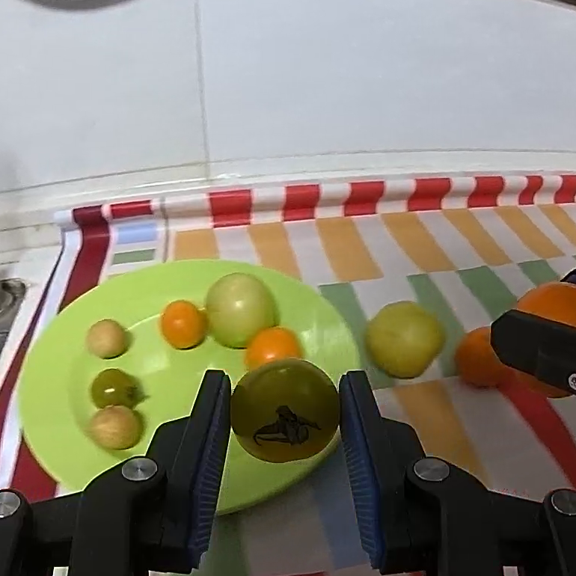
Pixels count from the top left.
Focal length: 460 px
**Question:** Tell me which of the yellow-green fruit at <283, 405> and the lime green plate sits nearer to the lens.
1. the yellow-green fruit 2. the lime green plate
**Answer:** 1

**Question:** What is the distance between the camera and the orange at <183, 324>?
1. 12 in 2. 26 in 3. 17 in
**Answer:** 1

